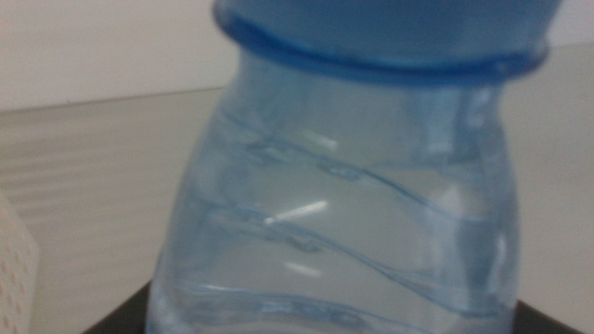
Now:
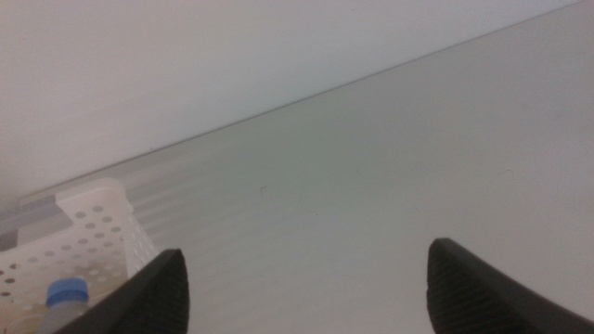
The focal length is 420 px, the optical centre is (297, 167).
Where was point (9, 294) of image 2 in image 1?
out of view
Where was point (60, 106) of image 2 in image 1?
out of view
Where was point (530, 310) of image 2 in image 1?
on the gripper
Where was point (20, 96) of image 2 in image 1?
out of view
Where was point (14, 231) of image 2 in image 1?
out of view
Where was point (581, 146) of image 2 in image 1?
[552, 173]
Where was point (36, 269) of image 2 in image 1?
out of view
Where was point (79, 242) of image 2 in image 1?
out of view
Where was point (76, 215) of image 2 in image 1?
out of view
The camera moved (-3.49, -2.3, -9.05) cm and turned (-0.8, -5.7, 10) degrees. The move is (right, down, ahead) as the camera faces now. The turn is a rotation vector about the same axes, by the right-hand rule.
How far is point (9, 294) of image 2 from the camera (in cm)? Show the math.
In image 1: out of view, so can't triangulate
Depth by eye ≈ 39.6 cm
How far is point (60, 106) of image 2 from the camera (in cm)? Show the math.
In image 1: out of view, so can't triangulate
Depth by eye ≈ 46.9 cm
